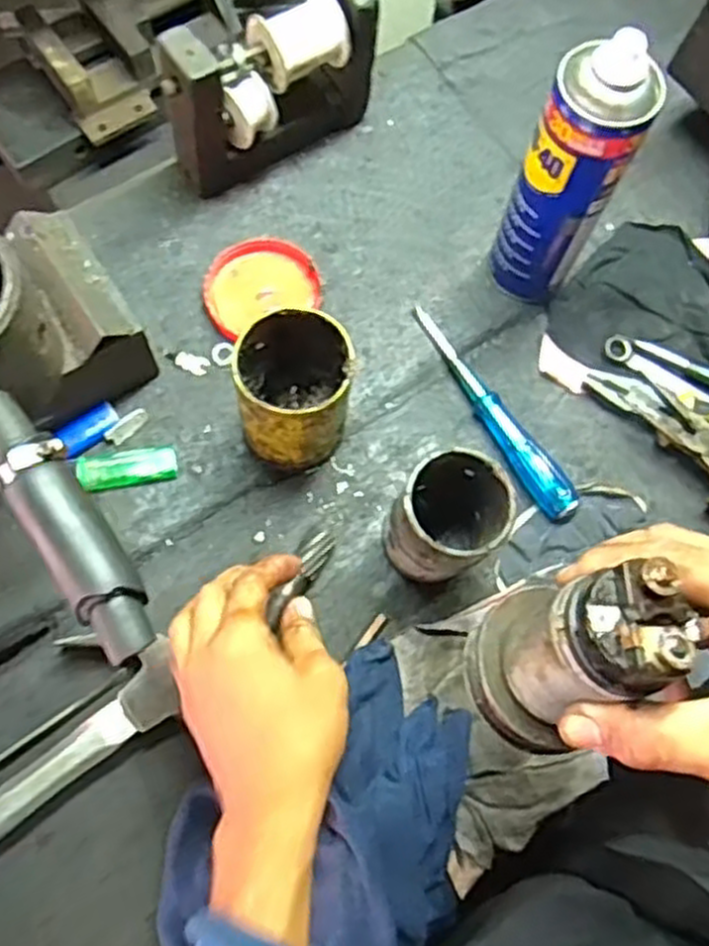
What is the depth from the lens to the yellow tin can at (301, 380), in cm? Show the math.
Opposite edges: (293, 309), (293, 472)
Actual span across the line of sight ≈ 11.2 cm
Apparent span = 472 − 309 = 163 px
Focal length ≈ 790 px
Distance = focal length × actual span ÷ apparent span = 790 × 11.2 ÷ 163 = 54.3 cm
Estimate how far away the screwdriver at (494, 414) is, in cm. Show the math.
Opposite edges: (412, 313), (572, 515)
Actual span across the line of sight ≈ 19.6 cm
Apparent span = √((572 − 412)² + (515 − 313)²) = 258 px
Distance = focal length × actual span ÷ apparent span = 790 × 19.6 ÷ 258 = 60.0 cm
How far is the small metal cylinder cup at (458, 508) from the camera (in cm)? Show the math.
Opposite edges: (450, 449), (450, 579)
Actual span across the line of sight ≈ 8.6 cm
Apparent span = 579 − 449 = 130 px
Distance = focal length × actual span ÷ apparent span = 790 × 8.6 ÷ 130 = 52.3 cm
